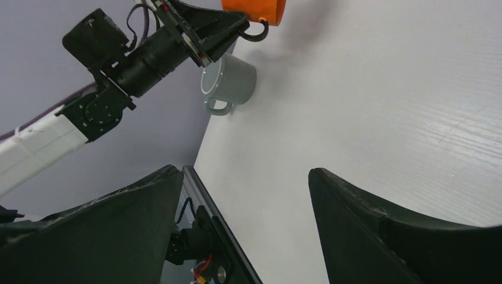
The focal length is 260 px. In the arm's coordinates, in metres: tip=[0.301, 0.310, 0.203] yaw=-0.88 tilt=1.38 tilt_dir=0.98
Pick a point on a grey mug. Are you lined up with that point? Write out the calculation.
Grey mug: at (231, 80)
Going straight down, the gripper lands at: (406, 198)
Error right in the image: about -0.251 m
Error up in the image: about 0.252 m
Image right, in the arm's axes = (cos(yaw), sin(yaw)) = (cos(-0.88), sin(-0.88)) = (0.637, -0.771)
Image up, in the arm's axes = (-sin(yaw), cos(yaw)) = (0.771, 0.637)
Move = error right * image right + error up * image up = -0.251 * (0.637, -0.771) + 0.252 * (0.771, 0.637) = (0.034, 0.354) m
Goal = tip + move = (0.301, 0.310) + (0.034, 0.354) = (0.335, 0.664) m
Distance to move = sqrt(0.034^2 + 0.354^2) = 0.356 m
Lined up (within 0.02 m)? 0.356 >= 0.02, so no
